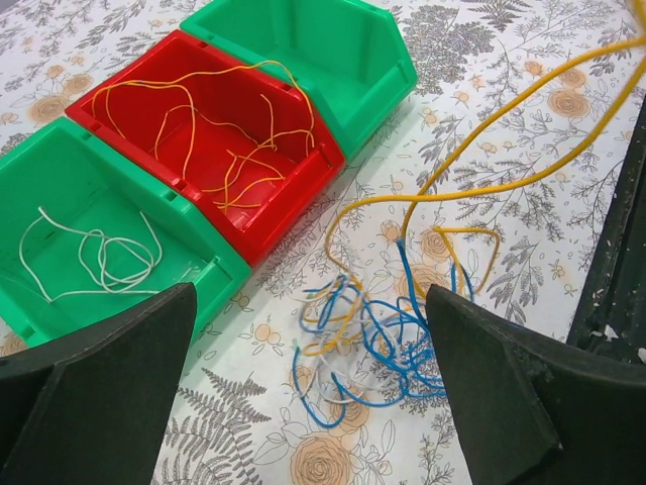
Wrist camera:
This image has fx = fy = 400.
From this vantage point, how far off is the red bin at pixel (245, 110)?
34.7 cm.

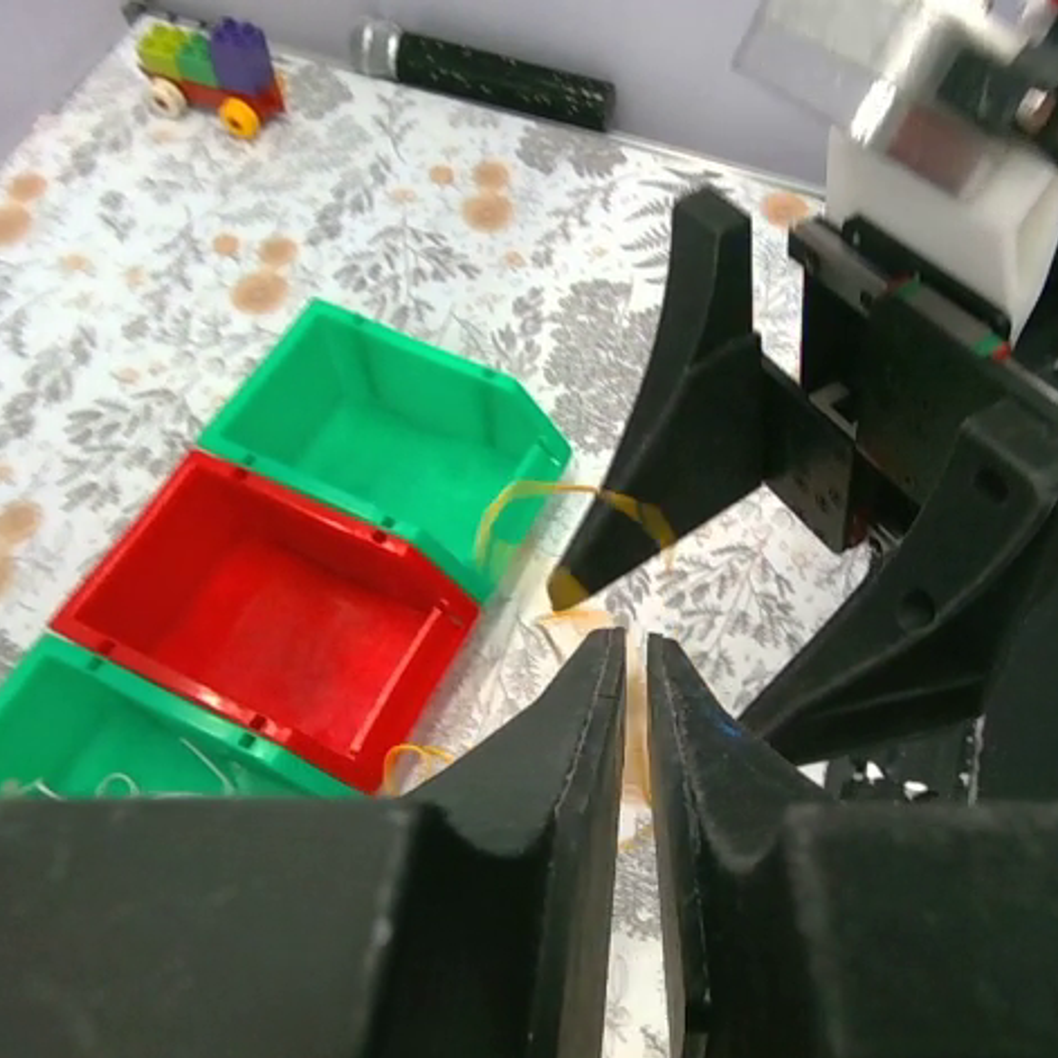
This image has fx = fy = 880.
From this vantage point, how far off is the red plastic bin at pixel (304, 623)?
53.1 cm.

